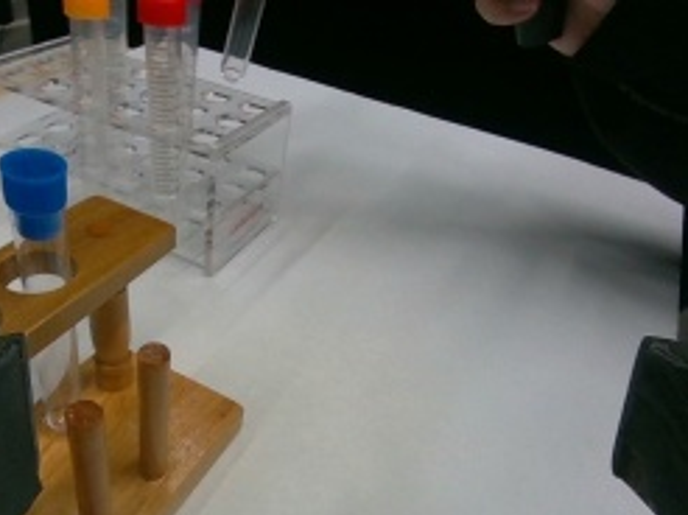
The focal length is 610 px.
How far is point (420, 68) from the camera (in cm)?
88.6
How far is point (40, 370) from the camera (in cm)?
20.1
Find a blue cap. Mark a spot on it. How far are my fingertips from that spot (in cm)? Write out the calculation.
Where the fingertips would meet: pixel (320, 377), depth ~ 11.4 cm
Blue cap: pixel (32, 166), depth ~ 15.5 cm
Ahead = object depth - fingertip depth = 15.5 - 11.4 = 4.1 cm
Right of the fingertips ~ -7.0 cm
Down from the fingertips ~ -5.1 cm
Distance = sqrt(ahead**2 + right**2 + down**2) = sqrt(4.1**2 + (-7.0)**2 + (-5.1)**2) = 9.6 cm
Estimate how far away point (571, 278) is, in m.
0.365
